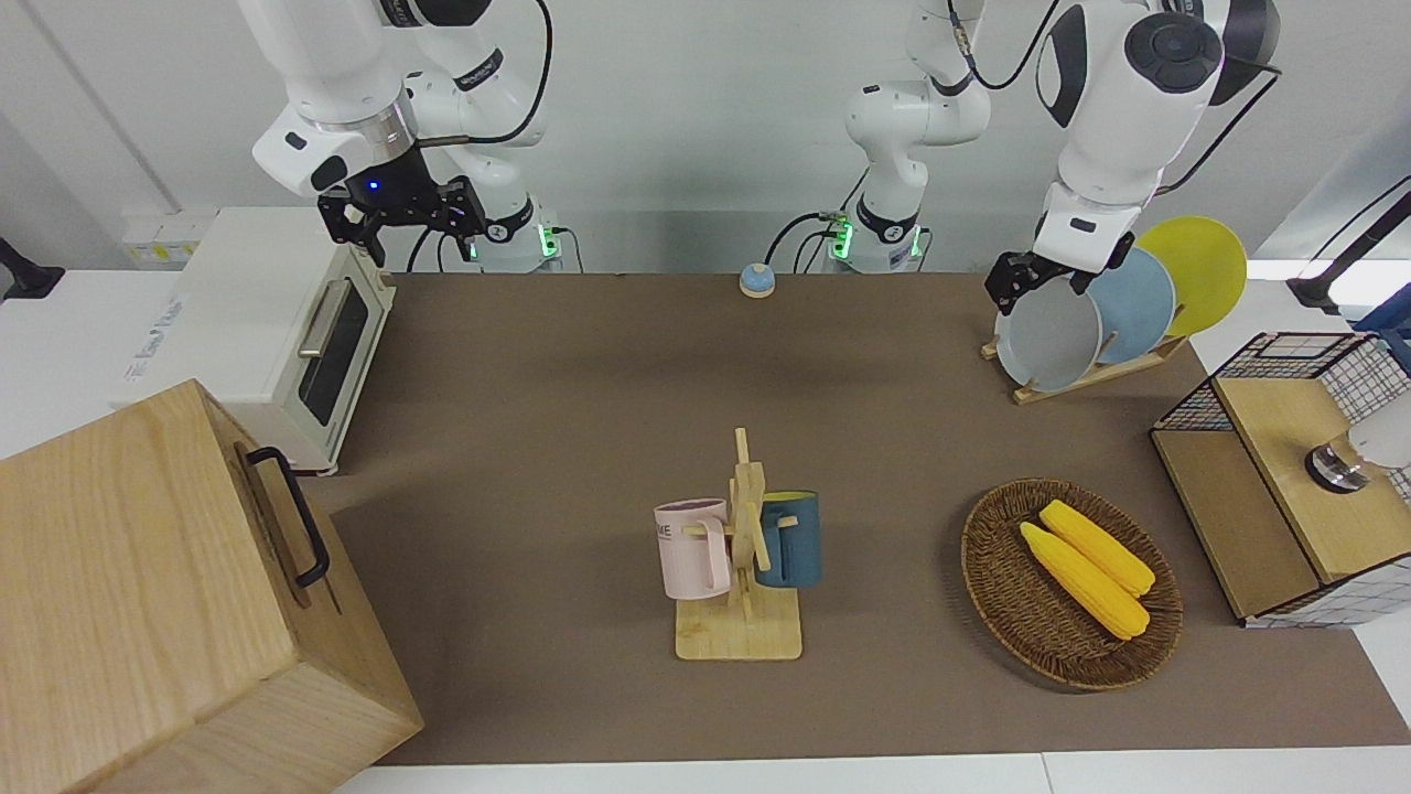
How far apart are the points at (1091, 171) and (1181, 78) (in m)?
0.099
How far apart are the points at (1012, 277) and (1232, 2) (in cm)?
28.3
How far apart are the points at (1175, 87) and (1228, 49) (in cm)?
11.9
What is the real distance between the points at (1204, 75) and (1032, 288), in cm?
27.7
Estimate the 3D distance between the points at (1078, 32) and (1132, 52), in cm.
8.4
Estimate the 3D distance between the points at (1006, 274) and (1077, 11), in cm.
25.0
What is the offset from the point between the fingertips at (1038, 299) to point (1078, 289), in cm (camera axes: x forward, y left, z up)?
-1.0, -4.3, 1.0
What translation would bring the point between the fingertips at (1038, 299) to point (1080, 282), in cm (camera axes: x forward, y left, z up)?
-1.7, -4.1, 1.7
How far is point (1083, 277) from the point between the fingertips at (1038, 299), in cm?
5.2
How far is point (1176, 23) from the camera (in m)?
0.518
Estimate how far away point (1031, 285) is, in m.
0.756
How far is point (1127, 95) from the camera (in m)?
0.529
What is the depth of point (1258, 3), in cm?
55.8
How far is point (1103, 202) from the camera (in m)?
0.612
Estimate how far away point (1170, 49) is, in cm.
51.3
